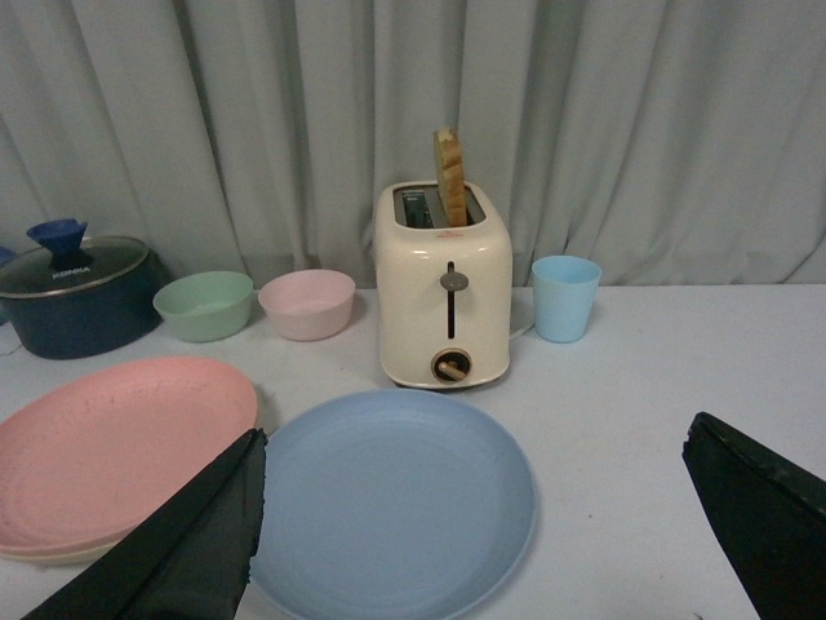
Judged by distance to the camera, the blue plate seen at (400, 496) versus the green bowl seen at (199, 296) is closer.
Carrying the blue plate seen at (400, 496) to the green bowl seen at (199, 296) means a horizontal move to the left in the frame.
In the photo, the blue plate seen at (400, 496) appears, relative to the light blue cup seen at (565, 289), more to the left.
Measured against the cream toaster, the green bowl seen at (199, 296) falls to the left in the image.
